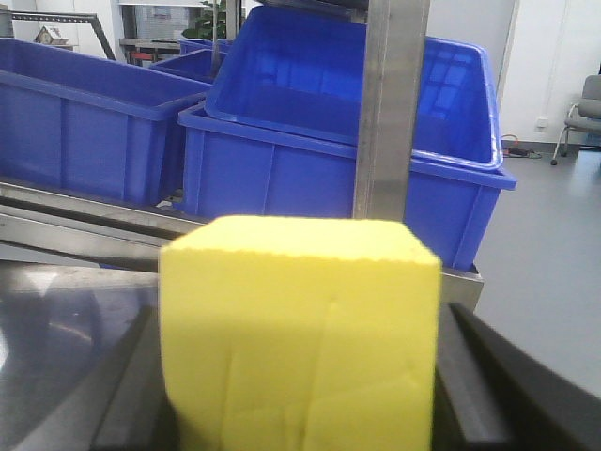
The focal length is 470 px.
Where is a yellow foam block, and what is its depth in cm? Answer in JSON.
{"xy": [300, 329], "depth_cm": 7.9}
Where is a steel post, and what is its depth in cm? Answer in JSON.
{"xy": [390, 114], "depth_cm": 54.0}
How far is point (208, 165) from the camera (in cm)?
66.7
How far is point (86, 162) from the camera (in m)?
0.685
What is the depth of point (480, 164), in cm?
62.4
